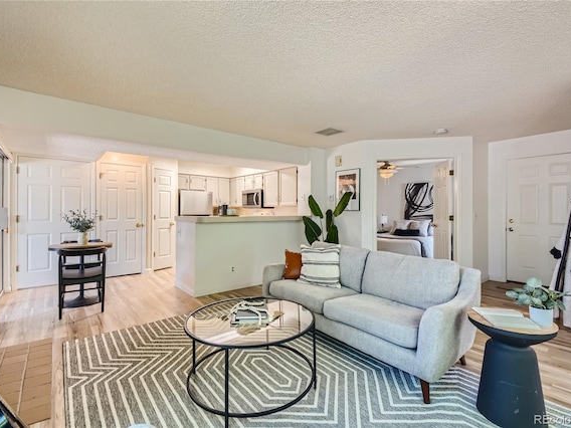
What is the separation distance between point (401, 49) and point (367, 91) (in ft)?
2.31

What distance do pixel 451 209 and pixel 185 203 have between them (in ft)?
15.7

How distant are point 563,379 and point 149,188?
5.84 metres

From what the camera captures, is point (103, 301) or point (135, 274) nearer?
point (103, 301)

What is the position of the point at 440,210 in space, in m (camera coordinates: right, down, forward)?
(2.44, -0.06, 4.79)

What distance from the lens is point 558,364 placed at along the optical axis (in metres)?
2.34

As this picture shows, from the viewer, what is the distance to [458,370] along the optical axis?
2.21 metres

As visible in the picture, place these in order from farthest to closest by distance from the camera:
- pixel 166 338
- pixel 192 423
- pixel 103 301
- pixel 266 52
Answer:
pixel 103 301 > pixel 166 338 > pixel 266 52 > pixel 192 423

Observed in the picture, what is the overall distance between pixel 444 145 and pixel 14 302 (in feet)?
20.1

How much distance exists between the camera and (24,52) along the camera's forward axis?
6.59 feet

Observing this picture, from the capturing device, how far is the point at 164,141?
11.5ft

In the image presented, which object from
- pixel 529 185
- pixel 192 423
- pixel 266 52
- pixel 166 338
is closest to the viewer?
pixel 192 423

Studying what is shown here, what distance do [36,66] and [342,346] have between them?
129 inches

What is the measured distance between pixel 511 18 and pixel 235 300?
264cm

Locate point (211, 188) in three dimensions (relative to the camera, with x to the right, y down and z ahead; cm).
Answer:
(-170, -59, 681)

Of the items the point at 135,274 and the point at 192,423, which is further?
the point at 135,274

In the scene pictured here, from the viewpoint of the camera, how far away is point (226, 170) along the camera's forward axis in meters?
7.10

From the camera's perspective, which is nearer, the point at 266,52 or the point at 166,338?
the point at 266,52

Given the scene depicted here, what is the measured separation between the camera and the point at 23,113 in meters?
2.63

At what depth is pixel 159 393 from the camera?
1.86 meters

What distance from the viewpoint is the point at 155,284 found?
15.0ft

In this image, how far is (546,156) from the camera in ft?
14.6

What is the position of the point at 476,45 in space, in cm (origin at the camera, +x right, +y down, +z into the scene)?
(124, -110, 198)
